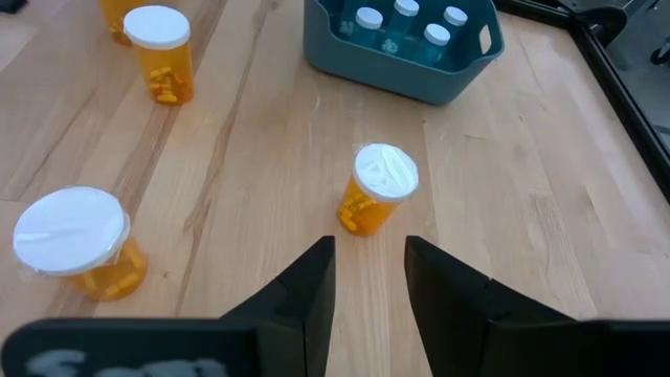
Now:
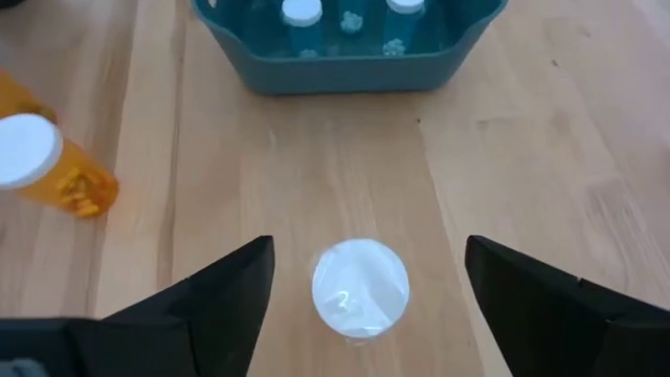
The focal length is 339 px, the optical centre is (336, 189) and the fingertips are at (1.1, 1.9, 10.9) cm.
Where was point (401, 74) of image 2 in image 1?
[421, 83]
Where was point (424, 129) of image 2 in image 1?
[426, 128]
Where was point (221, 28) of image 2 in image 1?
[317, 2]
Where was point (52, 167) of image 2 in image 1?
[172, 48]
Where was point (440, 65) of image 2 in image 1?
[449, 84]
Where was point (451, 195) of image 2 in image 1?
[440, 178]
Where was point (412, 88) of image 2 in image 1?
[424, 99]
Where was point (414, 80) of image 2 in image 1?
[427, 91]
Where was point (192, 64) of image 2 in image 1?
[266, 34]
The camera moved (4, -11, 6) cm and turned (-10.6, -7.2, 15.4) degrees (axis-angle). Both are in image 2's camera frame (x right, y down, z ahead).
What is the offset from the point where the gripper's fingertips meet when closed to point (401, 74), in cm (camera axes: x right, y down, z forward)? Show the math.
In image 1: (421, 83)
Lens distortion: small
Corrected for the turn = (421, 83) rotated by (10.6, 7.2, -15.4) degrees = (432, -24)
Shift in y = -24 − 74 = -98 px
Pixels from centre = -24 − 189 = -213 px
Depth = (focal length × move down − pixels from centre × move ahead) / shift = (339 × (-11) − (-213) × 6) / (-98) = (-3729 − (-1278)) / (-98) = -2451 / (-98) = 25.0 cm
Right of the camera = (x − centre x) × depth / focal length = (401 − 336) × 25.0 / 339 = 4.8 cm
Down from the camera = (y − centre y) × depth / focal length = (74 − 189) × 25.0 / 339 = -8.5 cm
From the fingertips = (right, down, depth) − fingertips = (4.8, -8.5, 25.0) − (1.1, 1.9, 10.9) = (3.7, -10.4, 14.1) cm
Would the fingertips close on that exact spot? no
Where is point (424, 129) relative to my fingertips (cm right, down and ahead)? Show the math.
In image 1: (426, 128)
Lens distortion: small
Corrected for the turn = (426, 128) rotated by (10.6, 7.2, -15.4) degrees = (449, 26)
Shift in y = 26 − 129 = -103 px
Pixels from centre = 26 − 189 = -163 px
Depth = (focal length × move down − pixels from centre × move ahead) / shift = (339 × (-11) − (-163) × 6) / (-103) = (-3729 − (-978)) / (-103) = -2751 / (-103) = 26.7 cm
Right of the camera = (x − centre x) × depth / focal length = (424 − 336) × 26.7 / 339 = 6.9 cm
Down from the camera = (y − centre y) × depth / focal length = (129 − 189) × 26.7 / 339 = -4.7 cm
From the fingertips = (right, down, depth) − fingertips = (6.9, -4.7, 26.7) − (1.1, 1.9, 10.9) = (5.8, -6.6, 15.8) cm
Would the fingertips close on that exact spot? no
